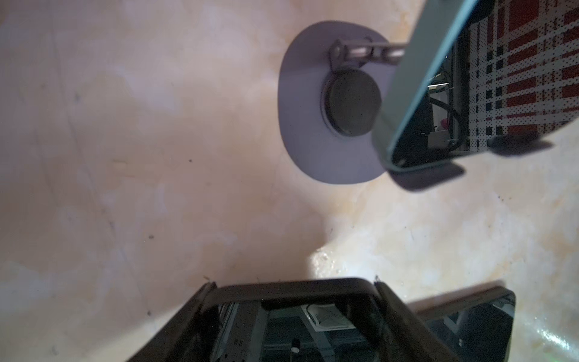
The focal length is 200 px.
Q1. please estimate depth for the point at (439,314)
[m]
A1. 0.146 metres.

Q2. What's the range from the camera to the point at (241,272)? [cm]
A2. 10.6 centimetres.

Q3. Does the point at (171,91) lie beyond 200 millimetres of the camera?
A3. No.

